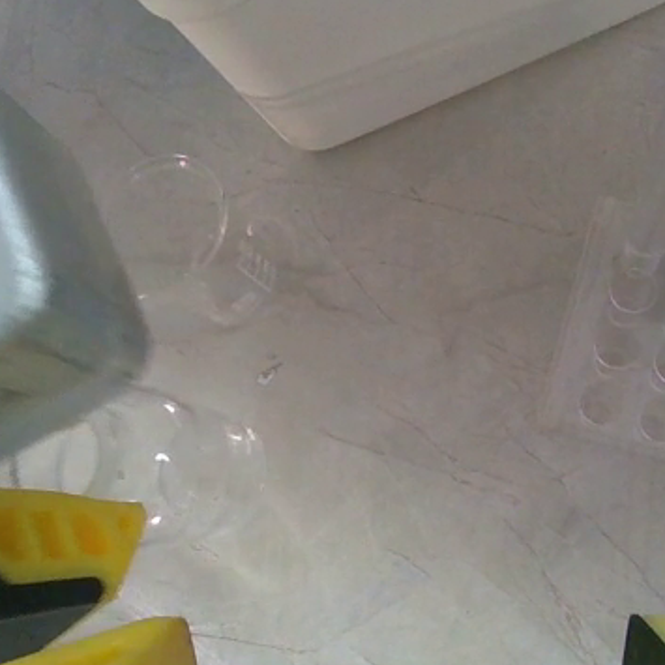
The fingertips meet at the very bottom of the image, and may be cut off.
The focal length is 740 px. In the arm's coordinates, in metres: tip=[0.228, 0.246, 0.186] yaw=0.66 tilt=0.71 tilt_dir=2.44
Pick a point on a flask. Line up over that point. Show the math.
Flask: pixel (192, 459)
Spot straight below the gripper: (495, 587)
Gap right in the image ≈ -0.118 m
Gap up in the image ≈ 0.049 m
Image right, in the arm's axes = (cos(yaw), sin(yaw)) = (cos(0.66), sin(0.66)) = (0.790, 0.613)
Image up, in the arm's axes = (-sin(yaw), cos(yaw)) = (-0.613, 0.790)
Move = gap right * image right + gap up * image up = -0.118 * (0.790, 0.613) + 0.049 * (-0.613, 0.790) = (-0.123, -0.034) m
Goal = tip + move = (0.228, 0.246) + (-0.123, -0.034) = (0.105, 0.212) m
Length of the move = sqrt((-0.123)^2 + (-0.034)^2) = 0.128 m
Lined up to begin with (within 0.02 m)? 0.128 >= 0.02, so no
